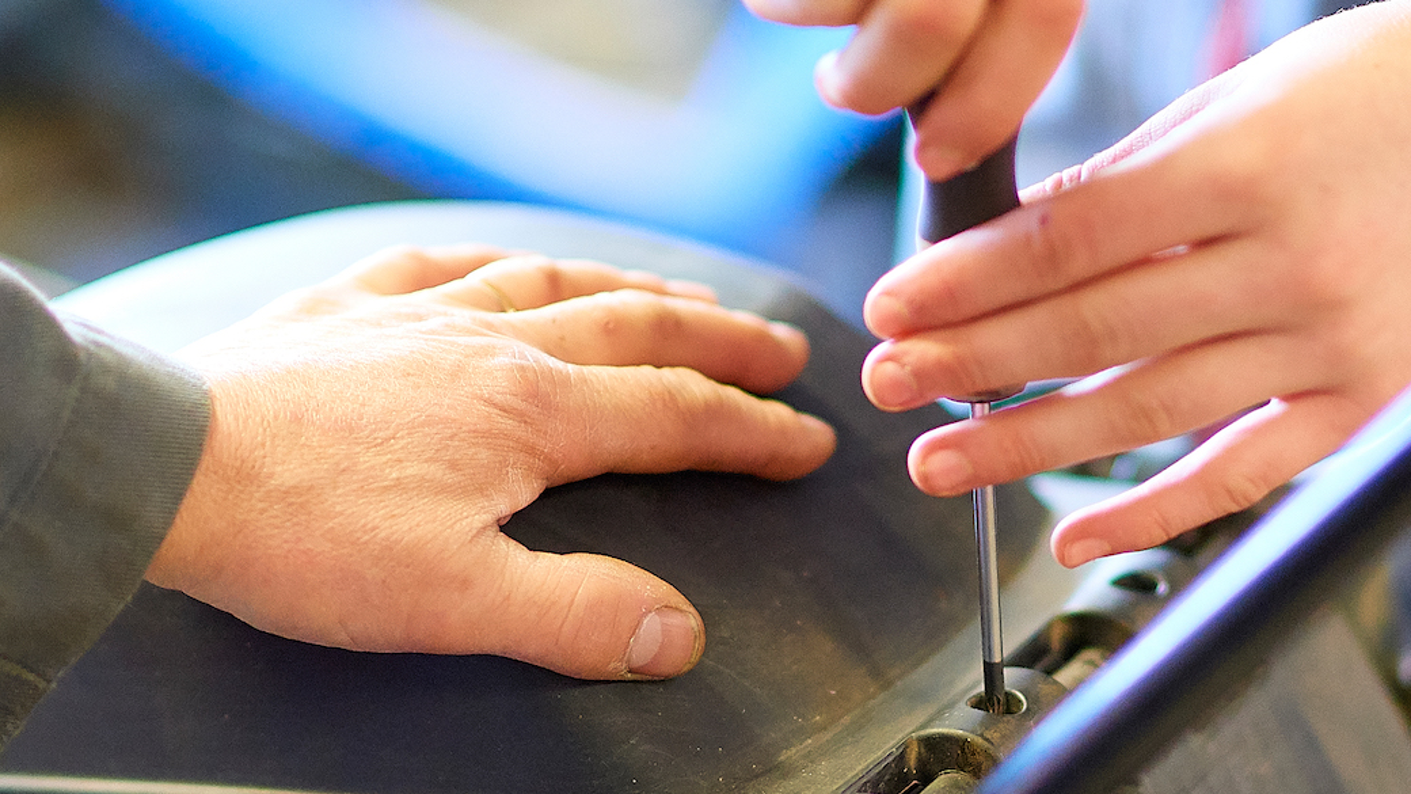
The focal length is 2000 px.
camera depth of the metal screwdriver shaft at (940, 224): 45.4 cm
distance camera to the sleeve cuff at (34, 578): 45.5 cm
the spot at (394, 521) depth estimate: 49.0 cm
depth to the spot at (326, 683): 51.4 cm
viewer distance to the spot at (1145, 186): 45.3 cm
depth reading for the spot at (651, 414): 54.6 cm
